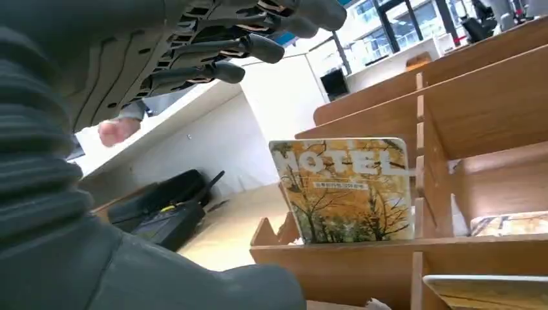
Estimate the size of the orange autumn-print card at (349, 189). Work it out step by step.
True span ≈ 5.6 cm
Endpoints: (285, 192), (409, 187)
Span in pixels = √((409 - 285)² + (192 - 187)²) = 124 px
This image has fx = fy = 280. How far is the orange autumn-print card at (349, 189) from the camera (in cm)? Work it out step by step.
Distance from the camera = focal length × true span / span in pixels = 280 × 5.6 / 124 = 12.6 cm
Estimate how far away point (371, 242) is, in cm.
12.9
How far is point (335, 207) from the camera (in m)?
0.13
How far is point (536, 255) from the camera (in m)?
0.10
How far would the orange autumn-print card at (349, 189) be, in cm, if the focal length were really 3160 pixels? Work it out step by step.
Distance from the camera = focal length × true span / span in pixels = 3160 × 5.6 / 124 = 142.7 cm
